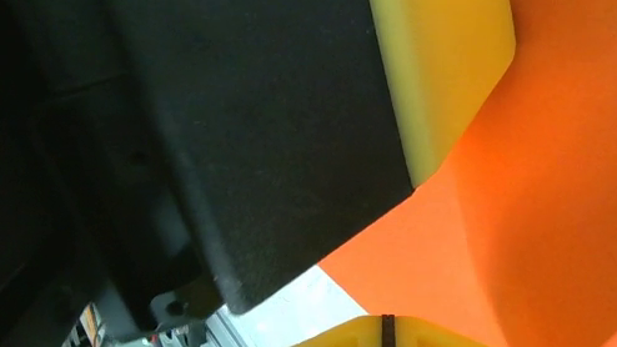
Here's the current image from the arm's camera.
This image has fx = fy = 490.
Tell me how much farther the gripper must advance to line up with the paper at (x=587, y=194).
0.6 in
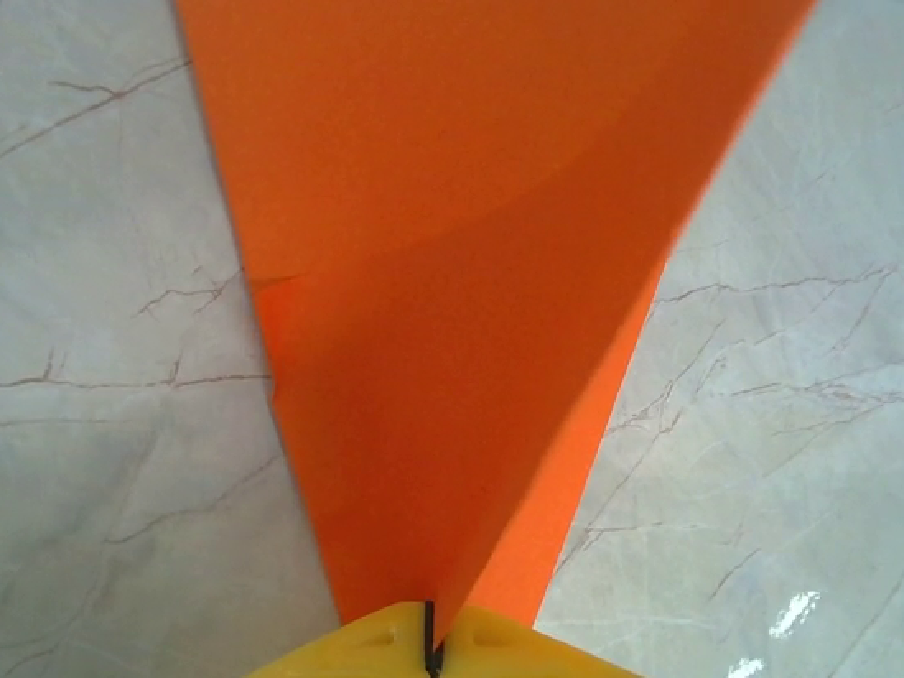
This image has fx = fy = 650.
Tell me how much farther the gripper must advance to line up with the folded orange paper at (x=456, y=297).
1.1 in
